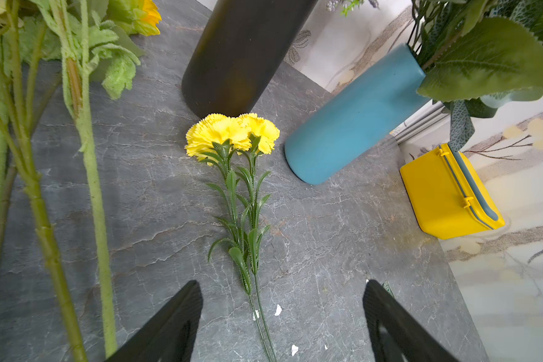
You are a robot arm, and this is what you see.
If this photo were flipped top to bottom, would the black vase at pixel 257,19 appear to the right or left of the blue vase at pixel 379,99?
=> Left
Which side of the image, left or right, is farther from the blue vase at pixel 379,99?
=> Left
